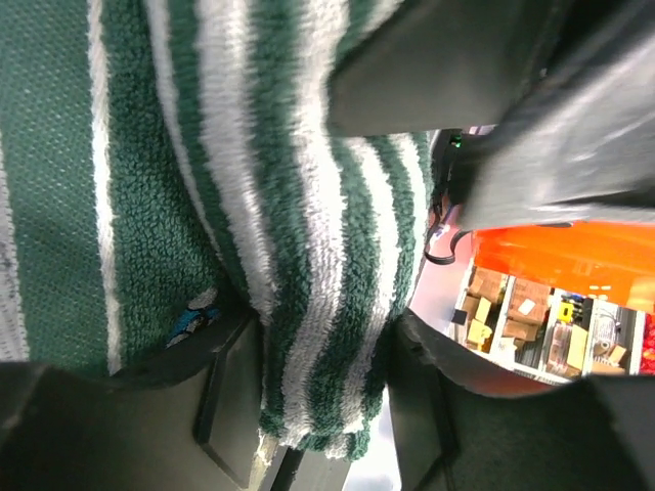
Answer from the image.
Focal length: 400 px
Operator: Euclidean distance, fingertips → the striped towel at [174, 168]? Reply in plain English.
Robot: Roughly 7.2 cm.
